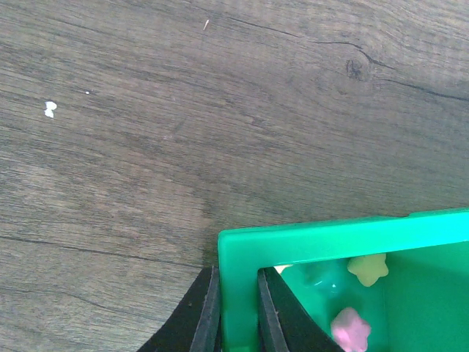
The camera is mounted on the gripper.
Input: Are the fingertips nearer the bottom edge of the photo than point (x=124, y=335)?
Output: no
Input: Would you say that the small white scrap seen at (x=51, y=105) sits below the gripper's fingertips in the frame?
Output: no
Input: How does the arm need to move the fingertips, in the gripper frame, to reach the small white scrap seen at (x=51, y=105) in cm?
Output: 9.5 cm to the left, 4.4 cm up, 7.5 cm forward
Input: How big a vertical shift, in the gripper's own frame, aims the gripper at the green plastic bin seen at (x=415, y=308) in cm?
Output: 4.9 cm down
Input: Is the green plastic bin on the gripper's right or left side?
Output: right
